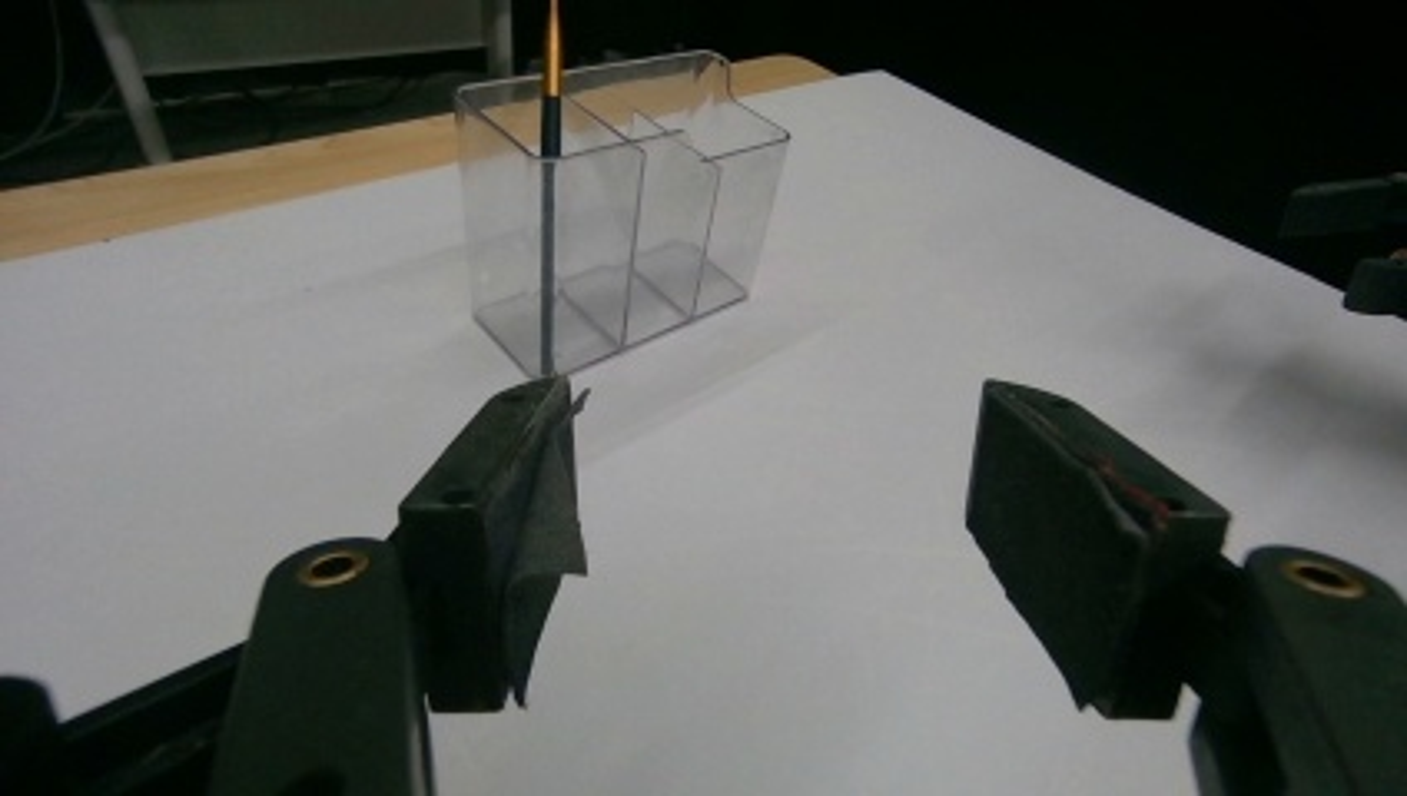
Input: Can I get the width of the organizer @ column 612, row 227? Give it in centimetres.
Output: 13.2 centimetres
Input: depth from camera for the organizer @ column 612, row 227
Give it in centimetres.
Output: Close to 26.6 centimetres.
